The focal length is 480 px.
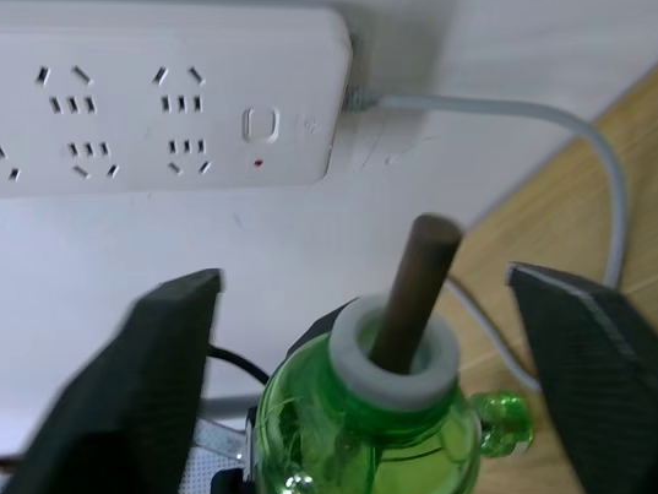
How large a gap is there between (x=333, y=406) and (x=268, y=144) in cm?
16.4

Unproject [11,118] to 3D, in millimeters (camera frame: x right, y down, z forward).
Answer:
(-129, -52, 188)

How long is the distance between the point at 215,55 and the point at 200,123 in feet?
0.11

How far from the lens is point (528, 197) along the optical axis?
0.35 meters

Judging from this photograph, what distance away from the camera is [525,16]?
223 mm

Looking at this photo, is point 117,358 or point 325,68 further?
point 325,68

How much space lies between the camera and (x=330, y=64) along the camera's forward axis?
19.3 centimetres

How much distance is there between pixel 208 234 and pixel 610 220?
0.27 m

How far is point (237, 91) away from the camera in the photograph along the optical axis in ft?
0.64

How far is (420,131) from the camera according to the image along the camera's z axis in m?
0.29

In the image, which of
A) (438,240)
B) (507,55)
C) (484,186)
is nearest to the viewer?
(438,240)

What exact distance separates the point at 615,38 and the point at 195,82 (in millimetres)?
214

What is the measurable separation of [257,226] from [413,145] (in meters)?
0.13

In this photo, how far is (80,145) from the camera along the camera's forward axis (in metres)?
0.20

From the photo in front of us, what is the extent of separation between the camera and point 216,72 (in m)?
0.19

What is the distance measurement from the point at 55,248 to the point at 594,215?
14.15 inches

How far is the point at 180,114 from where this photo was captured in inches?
7.90

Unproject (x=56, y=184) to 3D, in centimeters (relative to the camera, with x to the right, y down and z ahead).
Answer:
(-12.8, -2.9, 22.0)

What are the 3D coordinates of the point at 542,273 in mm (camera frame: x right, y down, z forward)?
(42, 5, 93)

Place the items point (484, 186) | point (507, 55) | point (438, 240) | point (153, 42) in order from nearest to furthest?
1. point (438, 240)
2. point (153, 42)
3. point (507, 55)
4. point (484, 186)

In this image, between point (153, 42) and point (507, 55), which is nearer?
point (153, 42)

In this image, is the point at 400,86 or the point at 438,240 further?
the point at 400,86

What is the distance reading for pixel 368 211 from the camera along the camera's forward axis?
36.2 centimetres
